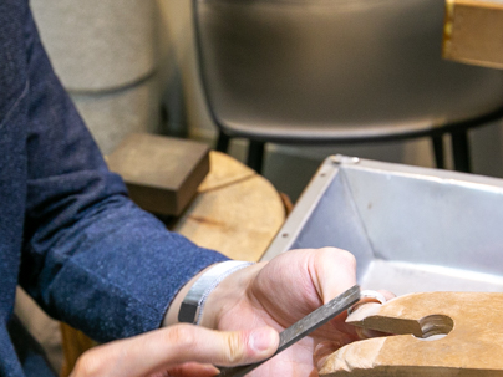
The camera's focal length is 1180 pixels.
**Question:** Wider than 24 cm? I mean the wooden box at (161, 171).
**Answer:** no

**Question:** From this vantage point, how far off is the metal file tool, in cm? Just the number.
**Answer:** 66.5

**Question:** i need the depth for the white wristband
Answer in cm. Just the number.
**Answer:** 83.0

